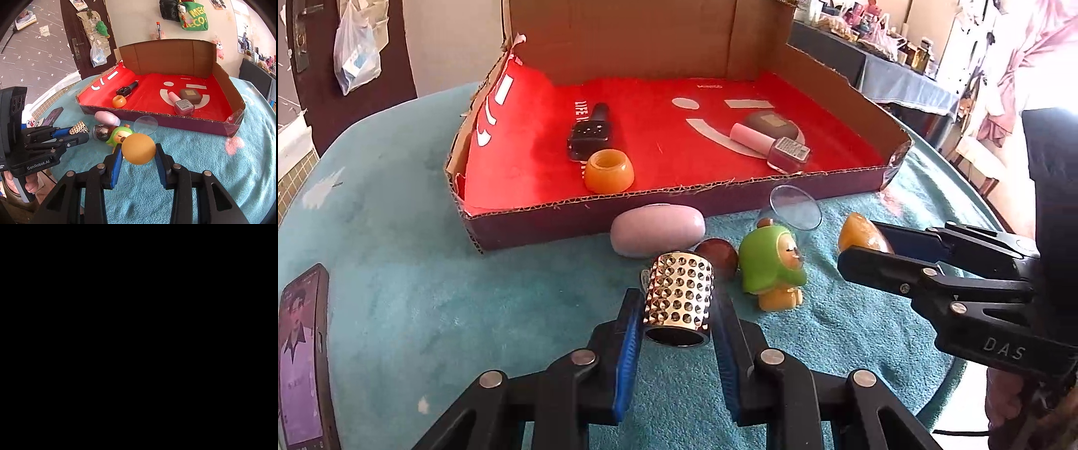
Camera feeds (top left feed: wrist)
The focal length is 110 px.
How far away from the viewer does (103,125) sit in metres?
0.192

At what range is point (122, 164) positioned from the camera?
0.152 meters

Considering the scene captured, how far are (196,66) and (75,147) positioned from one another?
42.3 cm

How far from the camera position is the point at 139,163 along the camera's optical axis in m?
0.102

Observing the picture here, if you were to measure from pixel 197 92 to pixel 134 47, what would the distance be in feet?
0.931

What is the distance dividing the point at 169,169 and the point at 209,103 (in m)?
0.213

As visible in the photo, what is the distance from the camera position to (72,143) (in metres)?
0.131

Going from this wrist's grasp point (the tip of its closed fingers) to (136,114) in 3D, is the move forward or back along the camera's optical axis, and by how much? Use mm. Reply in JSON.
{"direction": "forward", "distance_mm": 51}

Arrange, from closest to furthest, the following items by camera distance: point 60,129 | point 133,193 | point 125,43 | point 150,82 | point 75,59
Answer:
point 133,193
point 60,129
point 150,82
point 75,59
point 125,43

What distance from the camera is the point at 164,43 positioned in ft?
0.918

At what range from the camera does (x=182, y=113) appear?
0.604ft

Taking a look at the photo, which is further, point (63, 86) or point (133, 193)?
point (63, 86)

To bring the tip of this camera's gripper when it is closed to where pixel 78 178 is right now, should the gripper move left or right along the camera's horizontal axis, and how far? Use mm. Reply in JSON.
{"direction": "left", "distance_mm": 47}

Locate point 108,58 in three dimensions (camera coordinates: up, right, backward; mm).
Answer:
(842, -408, -1250)

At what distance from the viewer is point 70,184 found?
51mm

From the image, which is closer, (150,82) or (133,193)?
(133,193)

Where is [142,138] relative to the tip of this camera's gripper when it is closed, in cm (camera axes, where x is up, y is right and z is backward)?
(1.6, 0.3, 1.4)

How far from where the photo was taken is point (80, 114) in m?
0.286

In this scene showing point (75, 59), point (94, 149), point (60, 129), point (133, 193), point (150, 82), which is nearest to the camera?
point (133, 193)

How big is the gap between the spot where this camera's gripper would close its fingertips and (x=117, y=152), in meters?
0.039

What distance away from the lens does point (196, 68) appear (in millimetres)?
294

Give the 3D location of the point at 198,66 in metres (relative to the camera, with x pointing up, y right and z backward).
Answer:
(0.183, 0.208, -0.284)

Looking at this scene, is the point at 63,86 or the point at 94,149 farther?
the point at 63,86

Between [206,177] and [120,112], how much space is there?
170 mm

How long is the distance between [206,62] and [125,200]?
415 millimetres

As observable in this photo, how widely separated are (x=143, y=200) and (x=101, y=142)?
0.425 ft

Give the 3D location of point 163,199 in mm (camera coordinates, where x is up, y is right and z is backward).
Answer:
(-101, 33, -103)
